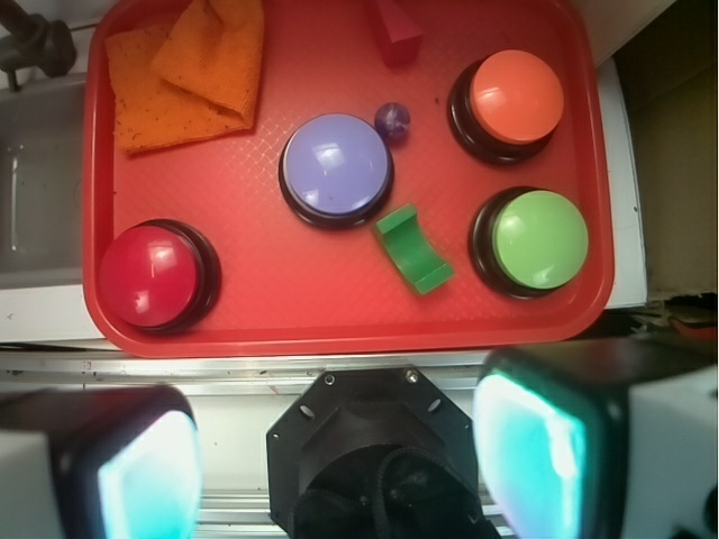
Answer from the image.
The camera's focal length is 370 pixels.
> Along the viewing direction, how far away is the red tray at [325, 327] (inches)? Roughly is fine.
I'd say 11 in.
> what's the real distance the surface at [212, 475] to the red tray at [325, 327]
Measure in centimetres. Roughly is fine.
approx 14 cm
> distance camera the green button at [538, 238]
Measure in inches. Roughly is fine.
Around 10 in.
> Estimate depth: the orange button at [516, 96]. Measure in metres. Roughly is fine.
It's about 0.26 m away.
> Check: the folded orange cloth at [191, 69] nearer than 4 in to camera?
no
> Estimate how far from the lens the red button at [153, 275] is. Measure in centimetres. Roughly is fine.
It's 25 cm away.
